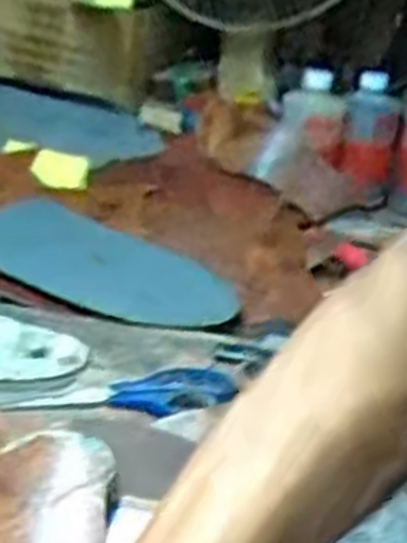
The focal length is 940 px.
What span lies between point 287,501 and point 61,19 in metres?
1.003

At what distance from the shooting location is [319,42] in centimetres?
149.6

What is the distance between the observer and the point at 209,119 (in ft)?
3.945

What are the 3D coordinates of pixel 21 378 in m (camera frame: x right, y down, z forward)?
(-0.145, 0.085, 0.742)

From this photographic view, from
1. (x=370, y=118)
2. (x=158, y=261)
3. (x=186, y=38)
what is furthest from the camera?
(x=186, y=38)

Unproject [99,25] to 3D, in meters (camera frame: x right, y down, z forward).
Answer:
(-0.132, -0.308, 1.245)

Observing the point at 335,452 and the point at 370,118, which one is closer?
the point at 335,452

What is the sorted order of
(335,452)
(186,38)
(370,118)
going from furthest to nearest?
(186,38)
(370,118)
(335,452)

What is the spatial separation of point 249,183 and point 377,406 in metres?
0.754

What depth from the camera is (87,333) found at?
80.8 cm

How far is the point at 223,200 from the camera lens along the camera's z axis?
104.9 centimetres

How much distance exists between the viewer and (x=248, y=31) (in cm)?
132.7

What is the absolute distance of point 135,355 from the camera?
0.778 m

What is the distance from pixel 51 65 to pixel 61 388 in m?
0.690

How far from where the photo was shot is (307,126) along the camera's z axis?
1.103 meters

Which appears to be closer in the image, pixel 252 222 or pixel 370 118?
pixel 252 222

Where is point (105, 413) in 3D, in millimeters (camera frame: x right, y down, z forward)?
(-73, 105, 687)

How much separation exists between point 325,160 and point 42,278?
0.377 metres

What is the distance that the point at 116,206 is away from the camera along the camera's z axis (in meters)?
1.041

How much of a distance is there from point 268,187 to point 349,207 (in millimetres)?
106

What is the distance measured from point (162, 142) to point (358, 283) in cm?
82.9

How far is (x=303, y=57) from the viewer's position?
1.497m

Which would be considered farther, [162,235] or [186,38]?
[186,38]
